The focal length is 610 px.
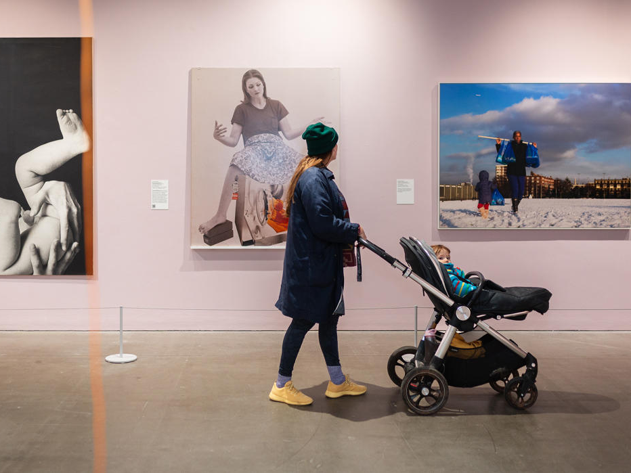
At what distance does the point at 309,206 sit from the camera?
10.1 feet

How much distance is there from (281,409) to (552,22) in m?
3.83

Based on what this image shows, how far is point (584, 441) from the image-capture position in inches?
105

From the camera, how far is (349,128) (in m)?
5.05

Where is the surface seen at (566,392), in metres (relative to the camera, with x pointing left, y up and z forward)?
(-1.41, -0.87, 3.39)

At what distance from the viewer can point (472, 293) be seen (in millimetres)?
3075

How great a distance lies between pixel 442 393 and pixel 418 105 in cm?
273

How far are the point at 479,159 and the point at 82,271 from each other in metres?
3.38

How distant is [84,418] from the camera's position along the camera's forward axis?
3.06 m

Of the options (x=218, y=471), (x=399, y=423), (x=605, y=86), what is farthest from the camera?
(x=605, y=86)

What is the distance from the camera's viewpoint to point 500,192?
16.3 ft

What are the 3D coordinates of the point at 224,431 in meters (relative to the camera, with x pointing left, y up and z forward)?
(0.42, -0.90, 2.87)

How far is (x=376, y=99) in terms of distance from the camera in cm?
503

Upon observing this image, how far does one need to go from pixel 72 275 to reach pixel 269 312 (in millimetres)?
1645

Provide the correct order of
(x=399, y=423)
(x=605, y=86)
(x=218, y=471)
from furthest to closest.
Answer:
(x=605, y=86)
(x=399, y=423)
(x=218, y=471)

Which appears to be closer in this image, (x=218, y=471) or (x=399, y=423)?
(x=218, y=471)

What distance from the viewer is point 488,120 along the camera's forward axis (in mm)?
4954

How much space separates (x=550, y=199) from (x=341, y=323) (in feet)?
6.54

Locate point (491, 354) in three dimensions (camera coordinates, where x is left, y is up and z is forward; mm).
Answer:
(-907, -606, 3124)

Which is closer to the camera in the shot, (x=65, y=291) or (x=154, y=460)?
(x=154, y=460)

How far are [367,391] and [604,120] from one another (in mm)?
3116

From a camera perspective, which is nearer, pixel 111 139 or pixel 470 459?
pixel 470 459

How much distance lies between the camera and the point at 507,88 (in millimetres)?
4940
